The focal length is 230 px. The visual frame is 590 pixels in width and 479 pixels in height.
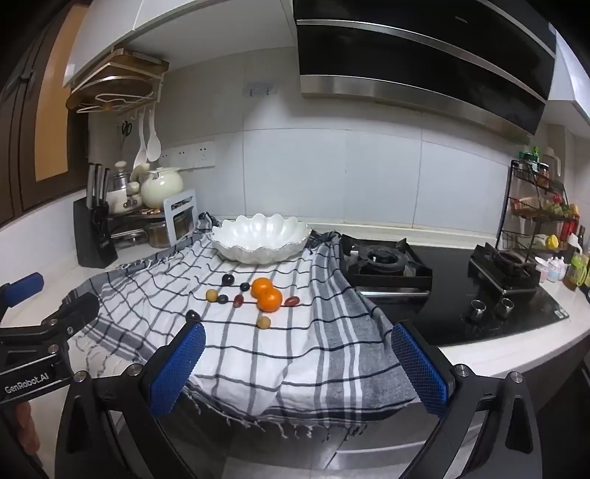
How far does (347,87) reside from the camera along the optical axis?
0.486 meters

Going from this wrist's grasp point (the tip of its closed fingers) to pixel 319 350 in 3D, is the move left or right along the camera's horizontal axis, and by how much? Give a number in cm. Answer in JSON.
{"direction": "right", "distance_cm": 3.0}

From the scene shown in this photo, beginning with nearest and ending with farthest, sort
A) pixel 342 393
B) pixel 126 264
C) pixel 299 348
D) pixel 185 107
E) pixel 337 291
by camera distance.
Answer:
pixel 342 393, pixel 299 348, pixel 337 291, pixel 126 264, pixel 185 107

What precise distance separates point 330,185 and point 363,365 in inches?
22.45

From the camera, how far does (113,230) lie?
2.292ft

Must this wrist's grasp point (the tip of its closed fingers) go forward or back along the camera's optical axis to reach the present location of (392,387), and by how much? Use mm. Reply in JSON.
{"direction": "forward", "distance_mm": 114}

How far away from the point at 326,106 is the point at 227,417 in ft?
2.690

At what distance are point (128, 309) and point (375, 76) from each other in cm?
82.5

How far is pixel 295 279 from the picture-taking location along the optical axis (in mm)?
502

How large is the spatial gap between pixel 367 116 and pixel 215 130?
50.5cm

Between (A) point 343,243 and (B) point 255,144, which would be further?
(B) point 255,144

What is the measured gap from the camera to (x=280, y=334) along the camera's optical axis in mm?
359

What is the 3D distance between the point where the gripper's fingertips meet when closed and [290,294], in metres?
0.325

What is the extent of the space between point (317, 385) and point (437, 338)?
23.1cm

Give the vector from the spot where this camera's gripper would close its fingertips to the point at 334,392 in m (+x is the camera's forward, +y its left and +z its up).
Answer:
(0.126, -0.046, -0.147)

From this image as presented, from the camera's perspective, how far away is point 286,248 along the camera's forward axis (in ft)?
1.755

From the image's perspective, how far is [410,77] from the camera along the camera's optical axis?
0.422 meters

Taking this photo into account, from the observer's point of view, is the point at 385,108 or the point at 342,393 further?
the point at 385,108

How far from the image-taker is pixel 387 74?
43.2 centimetres

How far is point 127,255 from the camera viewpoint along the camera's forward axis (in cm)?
62.4

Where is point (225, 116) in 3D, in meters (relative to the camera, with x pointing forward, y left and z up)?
(0.640, 0.248, 0.463)

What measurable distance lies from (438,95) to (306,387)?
0.756 metres

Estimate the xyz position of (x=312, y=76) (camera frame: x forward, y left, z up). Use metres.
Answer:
(0.470, -0.037, 0.470)

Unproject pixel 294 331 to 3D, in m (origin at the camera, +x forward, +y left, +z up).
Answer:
(0.366, 0.007, -0.131)

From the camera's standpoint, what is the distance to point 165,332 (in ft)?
1.101

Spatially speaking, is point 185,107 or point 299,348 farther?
point 185,107

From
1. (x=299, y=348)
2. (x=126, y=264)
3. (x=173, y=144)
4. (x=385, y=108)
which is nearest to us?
(x=299, y=348)
